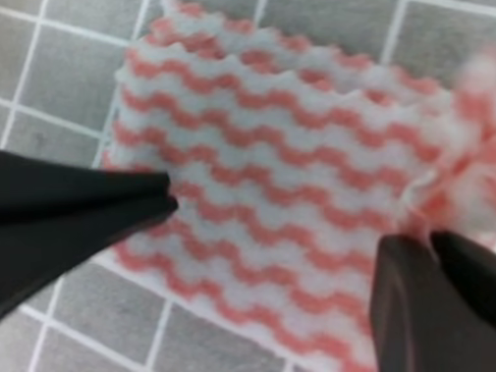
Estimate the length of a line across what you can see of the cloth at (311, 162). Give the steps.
Real size ≈ 10.4 cm
Opposite edges: (278, 351), (332, 47)
Size in pixels = sqrt((332 - 278)^2 + (351 - 47)^2) = 309 px
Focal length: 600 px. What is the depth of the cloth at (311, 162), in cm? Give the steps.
Distance = focal length * real size / size in pixels = 600 * 10.4 / 309 = 20.2 cm
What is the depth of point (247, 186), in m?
0.211
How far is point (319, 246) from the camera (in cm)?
19.9
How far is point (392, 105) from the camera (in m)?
0.194
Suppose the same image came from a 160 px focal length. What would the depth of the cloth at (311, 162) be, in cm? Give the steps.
Distance = focal length * real size / size in pixels = 160 * 10.4 / 309 = 5.4 cm
